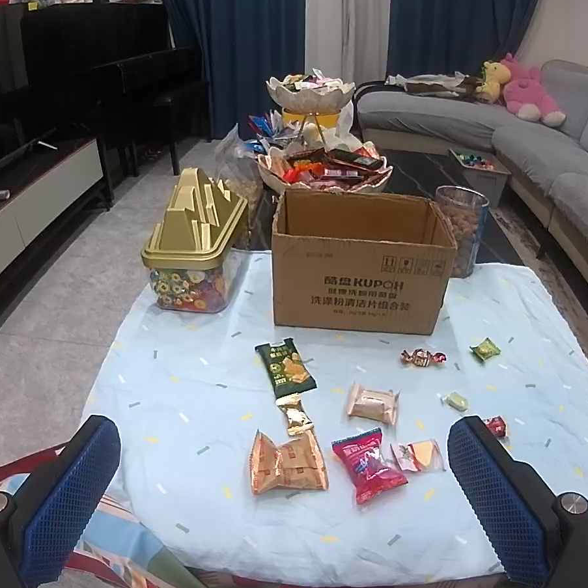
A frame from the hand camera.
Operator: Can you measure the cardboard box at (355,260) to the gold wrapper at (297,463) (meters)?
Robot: about 0.250 m
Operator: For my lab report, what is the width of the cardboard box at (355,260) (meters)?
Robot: about 0.227 m
